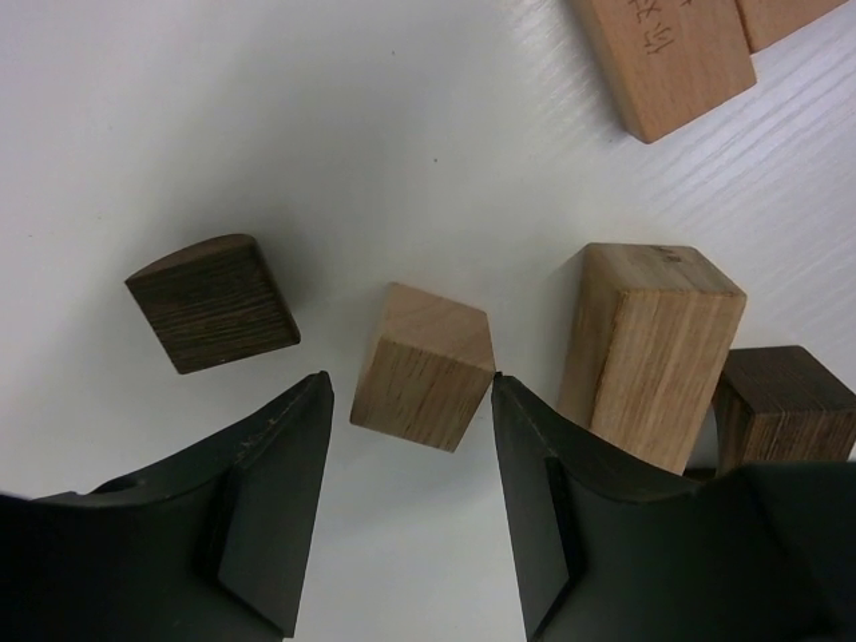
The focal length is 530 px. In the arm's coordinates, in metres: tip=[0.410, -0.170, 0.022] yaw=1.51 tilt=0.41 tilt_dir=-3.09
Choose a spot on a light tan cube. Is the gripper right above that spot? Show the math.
Light tan cube: at (430, 368)
Spot straight below the gripper: (409, 387)
Error right in the image ≈ 0.007 m
Error up in the image ≈ 0.016 m
Image right, in the arm's axes = (cos(yaw), sin(yaw)) = (cos(1.51), sin(1.51)) = (0.061, 0.998)
Image up, in the arm's axes = (-sin(yaw), cos(yaw)) = (-0.998, 0.061)
Move = error right × image right + error up × image up = 0.007 × (0.061, 0.998) + 0.016 × (-0.998, 0.061) = (-0.016, 0.008) m
Goal = tip + move = (0.410, -0.170) + (-0.016, 0.008) = (0.394, -0.162) m
Distance to move = √((-0.016)² + 0.008²) = 0.018 m
Lined up (within 0.02 m)? 0.018 < 0.02, so yes
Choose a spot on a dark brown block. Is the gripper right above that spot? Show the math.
Dark brown block: at (209, 300)
Spot straight below the gripper: (409, 387)
Error right in the image ≈ -0.049 m
Error up in the image ≈ 0.030 m
Image right, in the arm's axes = (cos(yaw), sin(yaw)) = (cos(1.51), sin(1.51)) = (0.061, 0.998)
Image up, in the arm's axes = (-sin(yaw), cos(yaw)) = (-0.998, 0.061)
Move = error right × image right + error up × image up = -0.049 × (0.061, 0.998) + 0.030 × (-0.998, 0.061) = (-0.033, -0.047) m
Goal = tip + move = (0.410, -0.170) + (-0.033, -0.047) = (0.377, -0.217) m
Distance to move = √((-0.033)² + (-0.047)²) = 0.057 m
Lined up (within 0.02 m)? 0.057 ≥ 0.02, so no
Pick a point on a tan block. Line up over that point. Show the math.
Tan block: at (658, 310)
Spot straight below the gripper: (409, 387)
Error right in the image ≈ 0.059 m
Error up in the image ≈ 0.033 m
Image right, in the arm's axes = (cos(yaw), sin(yaw)) = (cos(1.51), sin(1.51)) = (0.061, 0.998)
Image up, in the arm's axes = (-sin(yaw), cos(yaw)) = (-0.998, 0.061)
Move = error right × image right + error up × image up = 0.059 × (0.061, 0.998) + 0.033 × (-0.998, 0.061) = (-0.029, 0.061) m
Goal = tip + move = (0.410, -0.170) + (-0.029, 0.061) = (0.381, -0.109) m
Distance to move = √((-0.029)² + 0.061²) = 0.068 m
Lined up before the move (within 0.02 m)? 0.068 ≥ 0.02, so no
